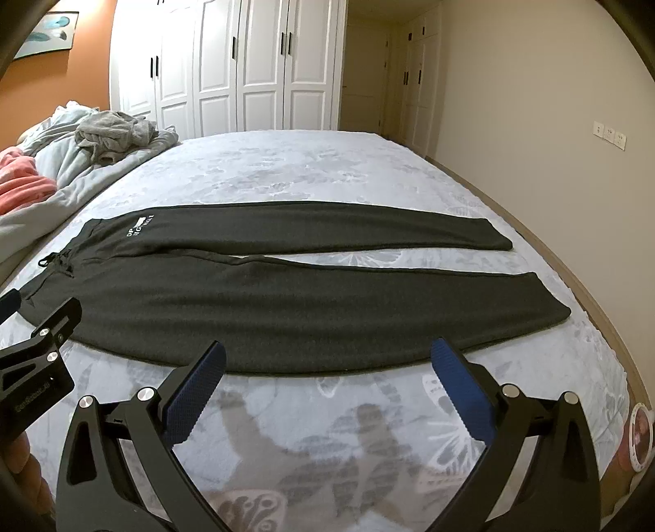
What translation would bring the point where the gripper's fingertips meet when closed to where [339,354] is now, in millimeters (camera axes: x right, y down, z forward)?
(10, 38, 76)

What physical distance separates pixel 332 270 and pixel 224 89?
2083 millimetres

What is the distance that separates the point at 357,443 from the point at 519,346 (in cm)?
20.2

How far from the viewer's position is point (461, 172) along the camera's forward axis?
1.939m

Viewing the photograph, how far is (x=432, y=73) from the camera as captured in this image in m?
2.049

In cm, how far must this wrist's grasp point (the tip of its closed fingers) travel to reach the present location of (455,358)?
6.5

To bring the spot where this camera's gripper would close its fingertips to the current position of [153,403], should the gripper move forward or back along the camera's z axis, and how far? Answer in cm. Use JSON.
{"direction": "back", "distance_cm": 7.1}

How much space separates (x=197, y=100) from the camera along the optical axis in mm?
1567

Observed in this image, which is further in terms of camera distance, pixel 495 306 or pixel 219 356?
pixel 495 306

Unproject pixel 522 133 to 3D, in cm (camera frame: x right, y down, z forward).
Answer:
(131.4, -89.3, 112.8)

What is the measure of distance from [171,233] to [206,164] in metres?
0.485

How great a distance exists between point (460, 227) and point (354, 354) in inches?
12.86

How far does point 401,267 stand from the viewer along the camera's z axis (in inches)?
12.20

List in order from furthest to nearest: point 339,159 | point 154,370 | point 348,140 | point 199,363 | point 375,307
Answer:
1. point 348,140
2. point 339,159
3. point 375,307
4. point 154,370
5. point 199,363

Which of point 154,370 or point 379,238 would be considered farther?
point 379,238

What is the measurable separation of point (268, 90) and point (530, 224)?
7.019 ft

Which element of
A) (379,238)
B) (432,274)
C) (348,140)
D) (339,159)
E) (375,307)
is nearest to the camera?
(375,307)

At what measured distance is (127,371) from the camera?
167 mm

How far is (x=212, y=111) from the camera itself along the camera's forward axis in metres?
1.654

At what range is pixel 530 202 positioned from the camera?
46.79 inches

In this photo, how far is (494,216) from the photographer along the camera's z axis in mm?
481

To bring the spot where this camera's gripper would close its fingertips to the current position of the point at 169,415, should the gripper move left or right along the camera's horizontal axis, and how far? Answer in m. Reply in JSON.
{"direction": "left", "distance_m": 0.050}

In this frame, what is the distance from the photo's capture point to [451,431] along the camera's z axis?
147 millimetres

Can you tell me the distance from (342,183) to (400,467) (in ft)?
1.756

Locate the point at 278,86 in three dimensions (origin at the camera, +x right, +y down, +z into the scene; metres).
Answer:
(-0.375, -1.417, 1.604)

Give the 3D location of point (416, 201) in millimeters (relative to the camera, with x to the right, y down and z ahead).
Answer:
(187, -134, 491)

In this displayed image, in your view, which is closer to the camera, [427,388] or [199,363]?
[199,363]
